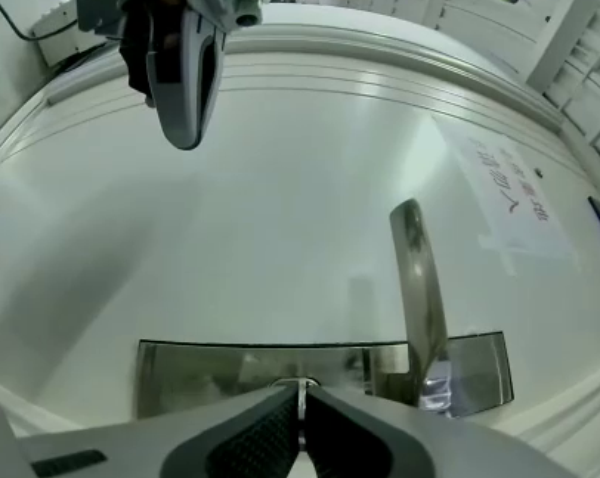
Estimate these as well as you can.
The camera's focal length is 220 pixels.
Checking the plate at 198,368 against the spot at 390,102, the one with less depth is the plate at 198,368.
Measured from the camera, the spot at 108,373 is 13.2cm away.
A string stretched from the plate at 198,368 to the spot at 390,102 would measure 49.6cm.
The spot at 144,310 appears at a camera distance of 16.5cm.
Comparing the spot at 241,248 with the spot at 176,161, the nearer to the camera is the spot at 241,248.
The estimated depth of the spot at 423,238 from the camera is 12.4cm.
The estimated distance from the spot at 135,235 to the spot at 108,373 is 13.8cm.
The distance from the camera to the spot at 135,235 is 20.6cm.
